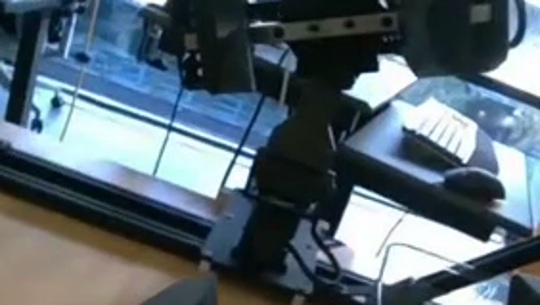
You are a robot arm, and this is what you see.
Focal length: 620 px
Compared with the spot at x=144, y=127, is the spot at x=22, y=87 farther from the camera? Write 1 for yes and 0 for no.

0

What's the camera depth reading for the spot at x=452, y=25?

Approx. 1.1 feet.

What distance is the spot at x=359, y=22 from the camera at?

Approx. 1.2 feet.

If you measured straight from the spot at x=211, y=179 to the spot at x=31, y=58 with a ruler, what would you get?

Approx. 3.1 feet.

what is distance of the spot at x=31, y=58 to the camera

Approx. 7.6 feet.

